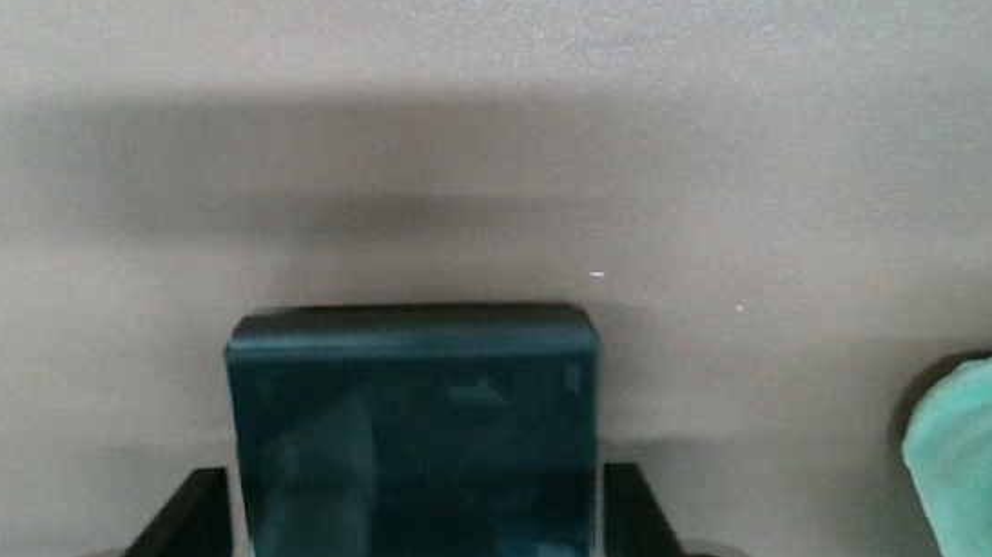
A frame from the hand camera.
- I want to know how far the small black glossy rectangular phone @ (414, 427) is from the camera.
1: 188 millimetres
2: 130 millimetres
- 2
